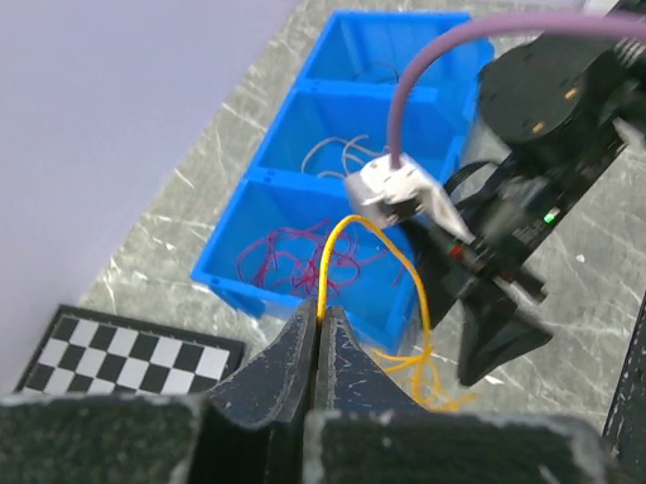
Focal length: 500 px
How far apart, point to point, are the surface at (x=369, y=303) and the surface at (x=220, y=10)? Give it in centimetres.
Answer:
About 55.6 cm apart.
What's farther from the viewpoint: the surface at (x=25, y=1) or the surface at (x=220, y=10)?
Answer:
It's the surface at (x=220, y=10).
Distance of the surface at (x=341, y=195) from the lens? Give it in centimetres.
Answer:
I'd estimate 56.6 cm.
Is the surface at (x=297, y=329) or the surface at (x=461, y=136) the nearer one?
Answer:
That's the surface at (x=297, y=329).
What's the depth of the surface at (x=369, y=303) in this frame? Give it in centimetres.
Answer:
60.9 cm or so.
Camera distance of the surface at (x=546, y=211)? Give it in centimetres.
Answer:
That's 31.5 cm.
